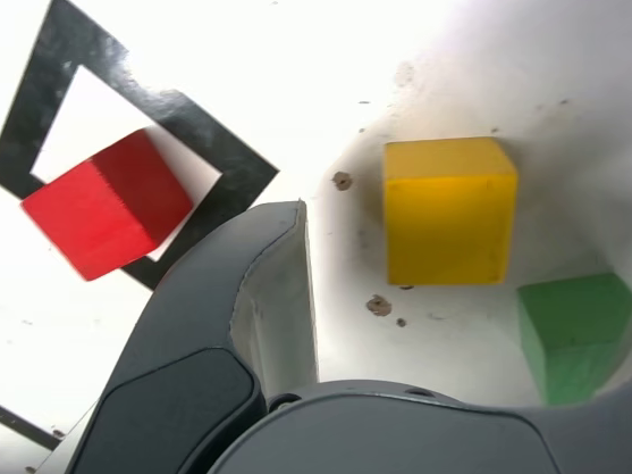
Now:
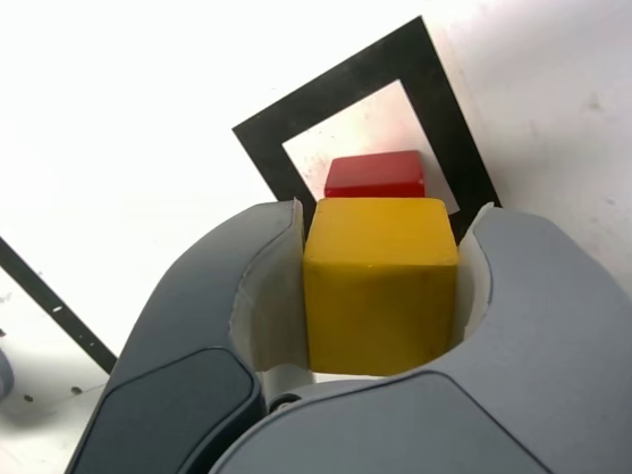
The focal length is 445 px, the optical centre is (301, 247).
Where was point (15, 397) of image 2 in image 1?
out of view
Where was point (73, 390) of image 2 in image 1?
[28, 470]
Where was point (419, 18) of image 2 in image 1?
out of view
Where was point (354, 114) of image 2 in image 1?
[68, 117]
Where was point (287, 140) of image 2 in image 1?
[34, 167]
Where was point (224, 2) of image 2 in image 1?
out of view
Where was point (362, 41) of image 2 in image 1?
[29, 43]
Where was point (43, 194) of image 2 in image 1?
out of view
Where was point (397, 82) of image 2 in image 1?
[82, 69]
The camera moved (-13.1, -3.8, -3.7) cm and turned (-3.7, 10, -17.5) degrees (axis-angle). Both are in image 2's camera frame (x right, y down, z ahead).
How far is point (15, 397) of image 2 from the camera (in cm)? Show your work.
Same point in image 1: out of view, so can't triangulate
Estimated depth ~ 35.7 cm
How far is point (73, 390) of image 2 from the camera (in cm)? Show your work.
Same point in image 1: (28, 470)
Lens distortion: small
Corrected for the turn = (28, 470) rotated by (3.7, -10, 17.5) degrees = (-144, 351)
Shift in x = -144 - 73 = -217 px
Pixels from centre = -144 - 301 = -445 px
Depth = (focal length * move right - pixels from centre * move ahead) / shift = (445 * (-13.1) - (-445) * (-3.7)) / (-217) = (-5829.5 - 1646.5) / (-217) = -7476 / (-217) = 34.5 cm
